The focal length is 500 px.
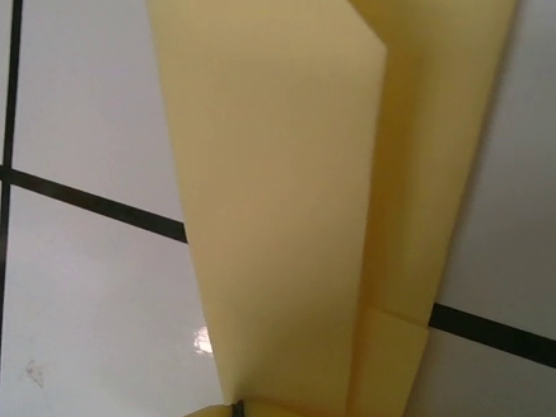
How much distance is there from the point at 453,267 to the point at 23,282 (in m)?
0.10

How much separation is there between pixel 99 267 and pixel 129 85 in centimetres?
4.1

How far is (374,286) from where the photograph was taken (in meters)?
0.08

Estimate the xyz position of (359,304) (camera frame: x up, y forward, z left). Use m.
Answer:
(-0.016, 0.084, -0.013)

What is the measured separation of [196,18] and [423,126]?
0.149ft

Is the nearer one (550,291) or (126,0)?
(550,291)

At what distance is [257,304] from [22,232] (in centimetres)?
7.0

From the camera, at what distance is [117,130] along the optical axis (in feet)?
0.35

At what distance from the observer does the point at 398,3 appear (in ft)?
0.26

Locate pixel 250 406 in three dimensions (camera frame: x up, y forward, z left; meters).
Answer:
(-0.035, 0.086, 0.005)

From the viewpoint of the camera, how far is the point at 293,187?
8.6cm

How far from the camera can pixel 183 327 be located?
10.3 centimetres

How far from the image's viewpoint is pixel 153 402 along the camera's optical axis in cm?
10.8

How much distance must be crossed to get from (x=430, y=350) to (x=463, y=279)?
0.01 meters

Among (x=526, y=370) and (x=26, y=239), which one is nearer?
(x=526, y=370)

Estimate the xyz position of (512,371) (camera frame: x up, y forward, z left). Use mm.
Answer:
(-25, 77, -35)

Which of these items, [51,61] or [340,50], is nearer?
[340,50]

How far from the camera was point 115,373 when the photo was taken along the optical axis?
112 millimetres

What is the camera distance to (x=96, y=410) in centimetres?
11.6

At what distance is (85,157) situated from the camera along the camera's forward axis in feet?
0.36
